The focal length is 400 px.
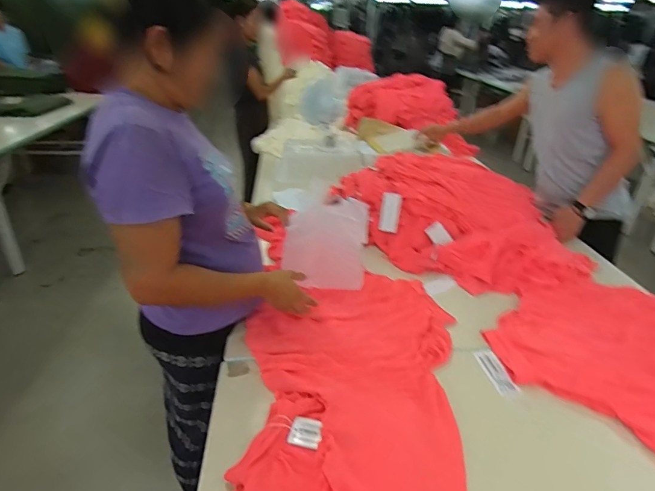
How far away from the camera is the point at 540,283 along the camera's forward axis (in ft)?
3.618

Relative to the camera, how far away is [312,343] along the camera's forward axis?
89.2 centimetres

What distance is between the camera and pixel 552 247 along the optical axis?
1.204m

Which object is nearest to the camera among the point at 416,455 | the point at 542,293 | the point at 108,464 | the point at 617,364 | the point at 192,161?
the point at 416,455

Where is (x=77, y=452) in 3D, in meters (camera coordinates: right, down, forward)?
(-1.030, 0.852, 1.658)

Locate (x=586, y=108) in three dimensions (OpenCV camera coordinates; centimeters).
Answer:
(80.9, -42.7, 125.5)

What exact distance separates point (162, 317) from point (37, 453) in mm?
1263

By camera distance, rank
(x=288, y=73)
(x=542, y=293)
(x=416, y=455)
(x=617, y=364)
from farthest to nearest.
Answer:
(x=288, y=73), (x=542, y=293), (x=617, y=364), (x=416, y=455)

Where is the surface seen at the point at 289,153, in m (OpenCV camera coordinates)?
(-0.175, -0.423, 1.855)

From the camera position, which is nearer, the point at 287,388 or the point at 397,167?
the point at 287,388

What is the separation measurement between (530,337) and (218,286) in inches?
28.30

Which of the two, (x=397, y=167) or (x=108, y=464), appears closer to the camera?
(x=397, y=167)

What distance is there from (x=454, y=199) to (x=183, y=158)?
0.820 m

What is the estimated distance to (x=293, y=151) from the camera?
1845 mm

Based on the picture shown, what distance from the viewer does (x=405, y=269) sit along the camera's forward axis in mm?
1217

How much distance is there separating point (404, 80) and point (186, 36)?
4.885 feet

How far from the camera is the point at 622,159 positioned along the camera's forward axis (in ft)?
3.956

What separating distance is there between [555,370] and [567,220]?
2.269ft

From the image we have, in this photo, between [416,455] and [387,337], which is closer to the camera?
[416,455]

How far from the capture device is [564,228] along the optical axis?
1.356 meters

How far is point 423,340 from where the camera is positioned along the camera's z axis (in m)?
0.925

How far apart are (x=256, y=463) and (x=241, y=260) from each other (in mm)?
421

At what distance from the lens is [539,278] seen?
111.7cm
